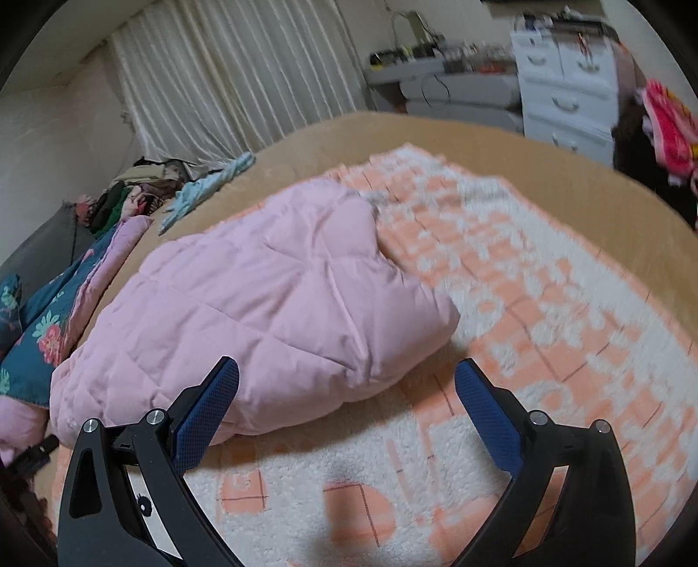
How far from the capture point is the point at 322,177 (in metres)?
0.501

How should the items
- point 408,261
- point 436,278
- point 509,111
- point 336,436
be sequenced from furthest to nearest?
1. point 509,111
2. point 408,261
3. point 436,278
4. point 336,436

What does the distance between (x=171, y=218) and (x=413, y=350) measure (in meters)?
1.077

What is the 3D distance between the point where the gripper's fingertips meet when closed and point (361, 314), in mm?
32

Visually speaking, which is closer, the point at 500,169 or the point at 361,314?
the point at 361,314

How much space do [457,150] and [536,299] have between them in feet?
1.296

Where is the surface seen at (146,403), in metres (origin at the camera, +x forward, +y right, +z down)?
(0.150, -0.156, 0.091)

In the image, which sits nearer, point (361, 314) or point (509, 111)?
point (361, 314)

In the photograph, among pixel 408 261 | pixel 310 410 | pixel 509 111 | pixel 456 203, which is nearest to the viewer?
pixel 310 410

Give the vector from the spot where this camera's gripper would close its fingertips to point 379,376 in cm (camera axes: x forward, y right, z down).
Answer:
(1.9, 1.8, 1.6)

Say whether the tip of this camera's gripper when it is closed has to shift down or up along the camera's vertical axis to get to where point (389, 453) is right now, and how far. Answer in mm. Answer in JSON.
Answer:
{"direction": "down", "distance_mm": 73}

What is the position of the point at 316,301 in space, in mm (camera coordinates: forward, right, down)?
(168, -19, 10)

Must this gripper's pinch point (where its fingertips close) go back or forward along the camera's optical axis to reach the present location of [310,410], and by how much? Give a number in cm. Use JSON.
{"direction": "forward", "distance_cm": 2.3}

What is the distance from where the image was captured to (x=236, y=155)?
2.198 m

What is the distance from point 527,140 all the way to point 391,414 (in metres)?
0.592

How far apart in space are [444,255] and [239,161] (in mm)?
1134

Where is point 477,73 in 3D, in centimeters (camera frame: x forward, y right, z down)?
(99.2, 72.0, -117.8)

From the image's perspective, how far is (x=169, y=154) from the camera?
1.918m

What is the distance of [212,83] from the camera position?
1683 mm

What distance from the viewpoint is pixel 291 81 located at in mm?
1921

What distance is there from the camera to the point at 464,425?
144 millimetres

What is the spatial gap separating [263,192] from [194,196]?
0.485 m

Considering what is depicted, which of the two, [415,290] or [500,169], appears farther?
[500,169]

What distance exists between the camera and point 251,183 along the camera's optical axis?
0.792 metres

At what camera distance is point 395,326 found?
0.149 m

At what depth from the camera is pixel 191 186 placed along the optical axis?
39.71 inches

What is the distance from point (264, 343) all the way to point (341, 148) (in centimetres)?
71.8
